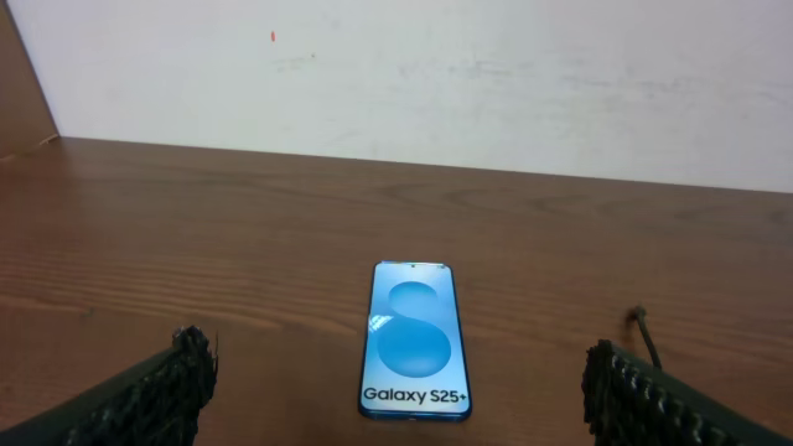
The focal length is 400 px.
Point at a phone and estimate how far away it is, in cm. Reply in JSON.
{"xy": [414, 371], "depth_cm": 28.3}
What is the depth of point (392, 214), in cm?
47.4
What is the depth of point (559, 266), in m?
0.410
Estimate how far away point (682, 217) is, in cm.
52.4
